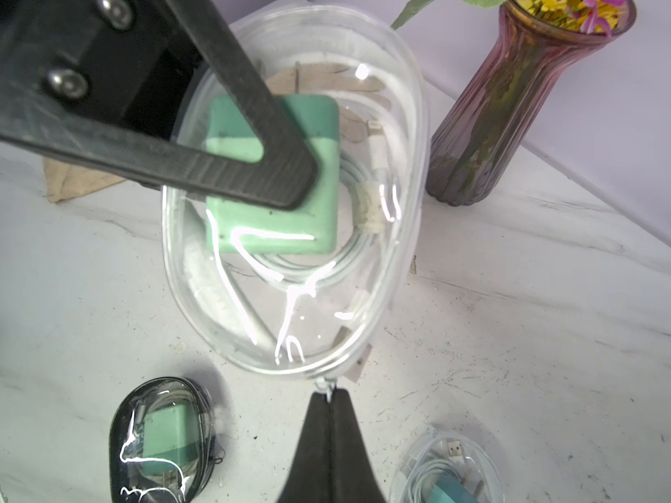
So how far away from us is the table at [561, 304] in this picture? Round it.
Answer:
14 in
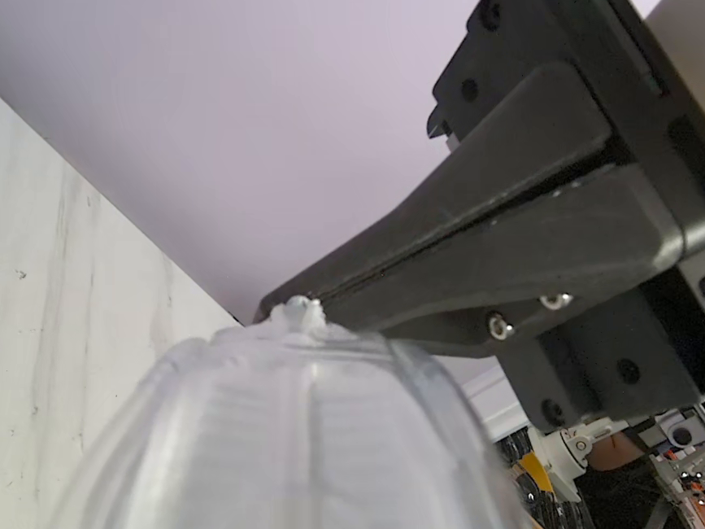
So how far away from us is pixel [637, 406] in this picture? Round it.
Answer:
6 in
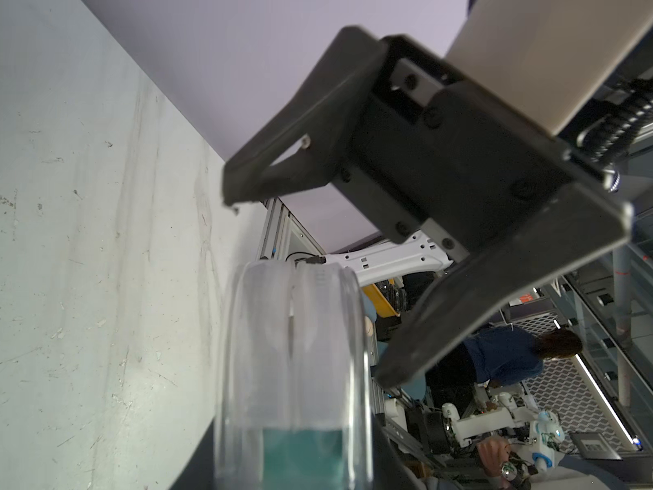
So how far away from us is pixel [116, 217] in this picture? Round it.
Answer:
13 in
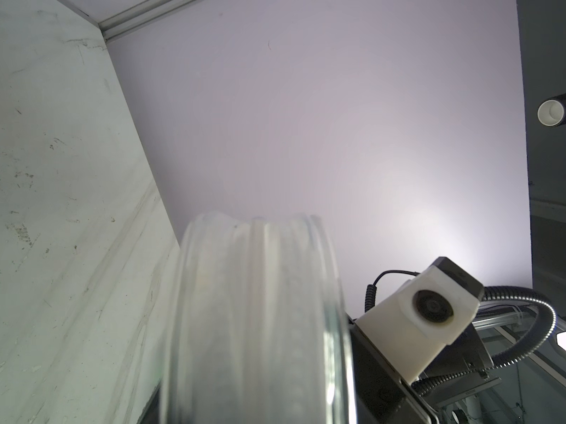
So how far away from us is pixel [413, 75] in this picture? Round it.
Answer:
24 in
